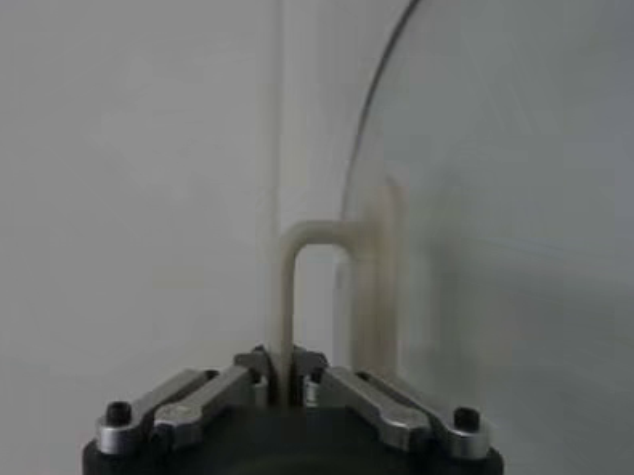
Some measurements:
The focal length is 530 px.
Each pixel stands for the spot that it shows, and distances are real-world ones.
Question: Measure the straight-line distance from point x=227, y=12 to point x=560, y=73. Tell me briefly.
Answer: From point x=227, y=12 to point x=560, y=73 it is 416 millimeters.

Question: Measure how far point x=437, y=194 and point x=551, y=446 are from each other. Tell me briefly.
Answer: The distance separating point x=437, y=194 and point x=551, y=446 is roughly 123 millimeters.

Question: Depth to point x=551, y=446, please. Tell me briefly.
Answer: The camera sees point x=551, y=446 at a depth of 189 millimeters.

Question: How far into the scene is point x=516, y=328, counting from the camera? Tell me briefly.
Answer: Point x=516, y=328 has a depth from the camera of 205 millimeters.

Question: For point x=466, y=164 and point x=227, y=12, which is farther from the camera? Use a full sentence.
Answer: When point x=466, y=164 and point x=227, y=12 are compared by camera distance, the farther is point x=227, y=12.

